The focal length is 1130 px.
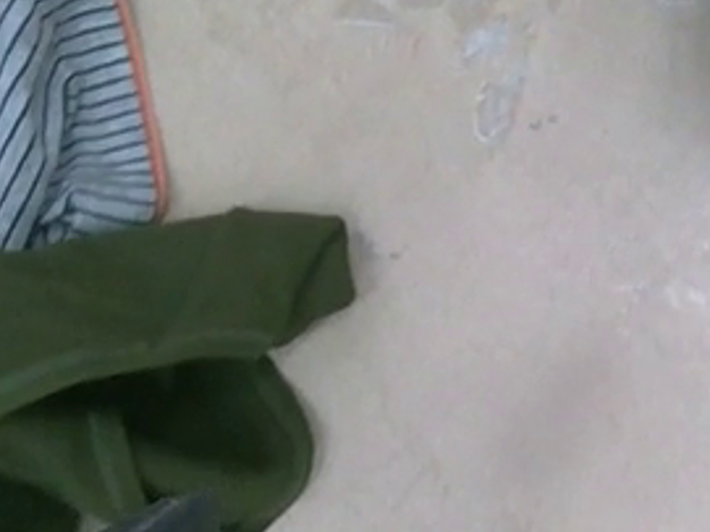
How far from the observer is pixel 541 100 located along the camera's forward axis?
37.3 cm

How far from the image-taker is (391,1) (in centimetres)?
38.7

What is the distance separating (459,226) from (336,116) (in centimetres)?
5.5

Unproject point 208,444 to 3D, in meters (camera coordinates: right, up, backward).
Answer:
(-0.043, -0.055, -0.358)

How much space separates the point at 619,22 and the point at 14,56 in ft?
0.623

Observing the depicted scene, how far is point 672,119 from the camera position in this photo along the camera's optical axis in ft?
1.193

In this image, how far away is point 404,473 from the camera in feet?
1.220

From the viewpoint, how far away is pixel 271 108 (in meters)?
0.393

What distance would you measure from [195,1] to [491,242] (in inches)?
5.07

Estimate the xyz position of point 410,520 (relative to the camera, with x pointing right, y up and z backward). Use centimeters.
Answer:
(1.9, -8.3, -37.0)

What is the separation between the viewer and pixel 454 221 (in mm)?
376

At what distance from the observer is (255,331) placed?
338 millimetres

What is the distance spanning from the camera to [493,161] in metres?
0.375

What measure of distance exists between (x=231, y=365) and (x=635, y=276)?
13.3 centimetres

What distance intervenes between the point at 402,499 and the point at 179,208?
0.122m

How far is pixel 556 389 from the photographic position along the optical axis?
1.193 ft

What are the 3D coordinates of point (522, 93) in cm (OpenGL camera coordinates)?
(5.7, 5.7, -37.5)
